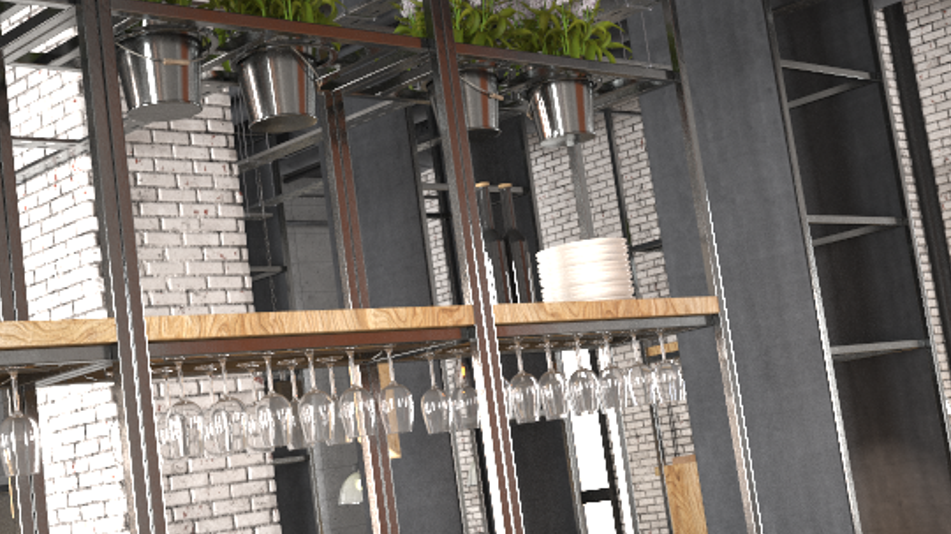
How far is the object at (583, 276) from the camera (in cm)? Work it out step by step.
Edges: (539, 277), (630, 278)
Actual size ≈ 32.8 cm
Size in the image = √((630 - 539)² + (278 - 277)²) = 91 px
Focal length ≈ 1560 px
Depth = focal length · actual size / size in the image = 1560 · 32.8 / 91 = 562.3 cm
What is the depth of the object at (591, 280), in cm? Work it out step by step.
Edges: (540, 281), (631, 281)
Actual size ≈ 32.8 cm
Size in the image = 631 - 540 = 91 px
Depth = focal length · actual size / size in the image = 1560 · 32.8 / 91 = 562.3 cm
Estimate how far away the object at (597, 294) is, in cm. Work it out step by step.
Edges: (549, 298), (634, 297)
Actual size ≈ 31.1 cm
Size in the image = √((634 - 549)² + (298 - 297)²) = 85 px
Depth = focal length · actual size / size in the image = 1560 · 31.1 / 85 = 570.8 cm
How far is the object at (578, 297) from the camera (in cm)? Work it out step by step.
Edges: (542, 294), (633, 291)
Actual size ≈ 33.2 cm
Size in the image = √((633 - 542)² + (294 - 291)²) = 91 px
Depth = focal length · actual size / size in the image = 1560 · 33.2 / 91 = 569.1 cm
